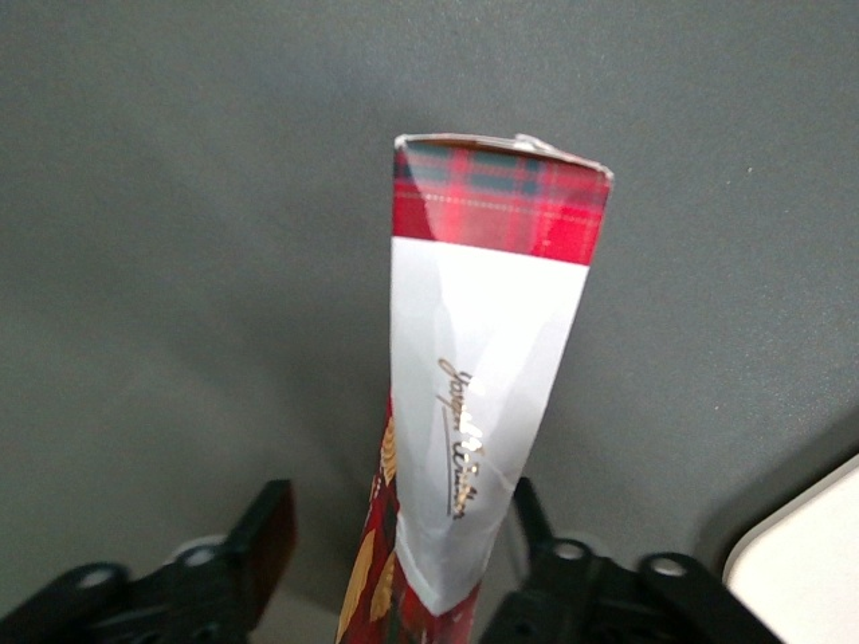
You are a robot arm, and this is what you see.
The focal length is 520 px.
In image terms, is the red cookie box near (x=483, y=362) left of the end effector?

No.

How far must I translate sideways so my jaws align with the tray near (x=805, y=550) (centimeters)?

That's 16.5 centimetres to the right.

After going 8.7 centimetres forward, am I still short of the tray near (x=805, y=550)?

No.

